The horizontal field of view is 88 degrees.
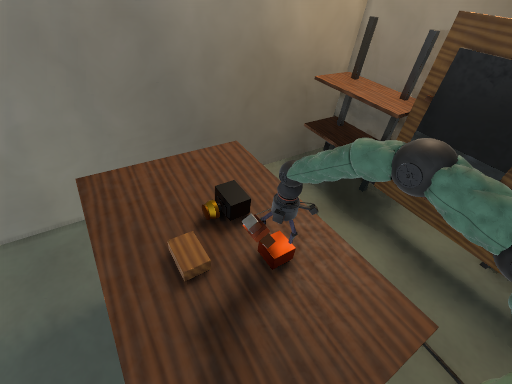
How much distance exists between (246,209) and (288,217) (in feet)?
0.845

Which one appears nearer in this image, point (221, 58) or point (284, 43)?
point (221, 58)

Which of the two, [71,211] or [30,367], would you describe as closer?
[30,367]

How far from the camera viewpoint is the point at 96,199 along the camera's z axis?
1055 millimetres

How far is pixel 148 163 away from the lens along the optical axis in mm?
1267

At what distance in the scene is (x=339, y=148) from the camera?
1.868 ft

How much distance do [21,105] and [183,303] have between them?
4.900ft

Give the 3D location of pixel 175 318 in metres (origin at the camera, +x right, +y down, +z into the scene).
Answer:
(-0.223, 0.351, 0.735)

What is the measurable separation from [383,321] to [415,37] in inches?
89.13

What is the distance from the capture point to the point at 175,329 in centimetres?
71.4

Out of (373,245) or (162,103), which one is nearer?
(162,103)

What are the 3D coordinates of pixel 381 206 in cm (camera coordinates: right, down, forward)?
(118.7, 13.7, 250.6)

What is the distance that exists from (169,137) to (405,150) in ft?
6.173

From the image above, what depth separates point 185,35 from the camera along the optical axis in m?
1.689

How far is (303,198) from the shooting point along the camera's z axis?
249.0 centimetres

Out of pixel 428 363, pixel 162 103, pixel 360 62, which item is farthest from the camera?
pixel 360 62

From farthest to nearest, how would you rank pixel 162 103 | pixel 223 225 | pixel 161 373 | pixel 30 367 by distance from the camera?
pixel 162 103 → pixel 30 367 → pixel 223 225 → pixel 161 373

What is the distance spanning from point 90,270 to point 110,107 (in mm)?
1068

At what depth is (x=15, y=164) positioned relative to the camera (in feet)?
5.217

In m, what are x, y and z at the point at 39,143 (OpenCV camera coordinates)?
(-1.303, -0.292, 1.595)

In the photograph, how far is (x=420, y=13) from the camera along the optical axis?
2.028 metres

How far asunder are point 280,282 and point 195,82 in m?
1.593

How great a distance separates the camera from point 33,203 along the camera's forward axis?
177.8 centimetres
